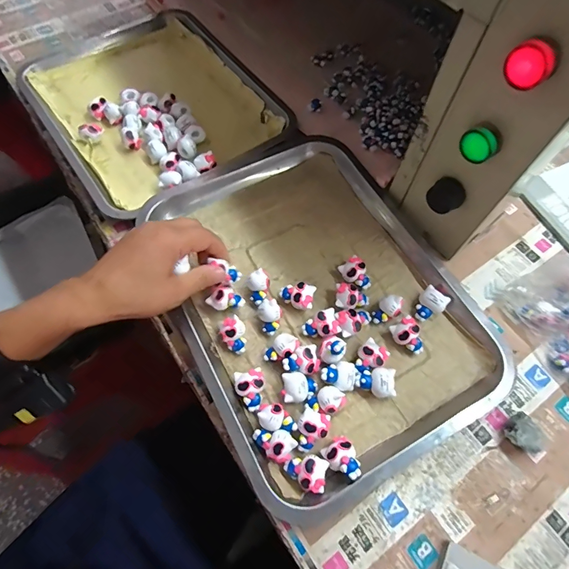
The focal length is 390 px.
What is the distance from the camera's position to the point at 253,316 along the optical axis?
15.27 inches

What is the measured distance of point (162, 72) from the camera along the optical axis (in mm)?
548

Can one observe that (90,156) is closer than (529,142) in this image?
No

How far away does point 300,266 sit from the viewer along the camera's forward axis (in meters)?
0.414

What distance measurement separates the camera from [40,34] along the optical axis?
1.934 feet

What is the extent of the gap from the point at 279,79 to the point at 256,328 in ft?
1.151

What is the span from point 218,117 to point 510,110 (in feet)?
1.155

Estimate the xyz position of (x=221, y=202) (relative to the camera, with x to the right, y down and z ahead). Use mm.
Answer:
(-72, -94, 440)

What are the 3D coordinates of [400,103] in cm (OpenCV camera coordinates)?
(14.9, -23.3, 49.5)

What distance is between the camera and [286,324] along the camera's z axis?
0.387 metres

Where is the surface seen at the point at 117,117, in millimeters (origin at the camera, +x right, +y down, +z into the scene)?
(-212, -212, 487)

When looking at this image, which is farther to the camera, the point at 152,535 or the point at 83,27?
the point at 83,27

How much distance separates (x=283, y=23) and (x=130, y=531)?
705mm

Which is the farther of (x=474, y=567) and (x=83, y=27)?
(x=83, y=27)

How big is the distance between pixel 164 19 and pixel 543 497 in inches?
29.39

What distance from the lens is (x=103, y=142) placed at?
483 mm

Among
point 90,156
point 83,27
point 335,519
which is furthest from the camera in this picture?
point 83,27

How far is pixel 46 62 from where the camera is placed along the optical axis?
53.8 cm

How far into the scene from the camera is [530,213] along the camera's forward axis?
45.8 cm

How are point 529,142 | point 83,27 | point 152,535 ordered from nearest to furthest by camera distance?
point 529,142 < point 152,535 < point 83,27

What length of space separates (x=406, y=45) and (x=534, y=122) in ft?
1.168

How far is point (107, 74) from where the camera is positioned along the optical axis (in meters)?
0.556

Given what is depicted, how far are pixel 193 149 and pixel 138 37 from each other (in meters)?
0.251
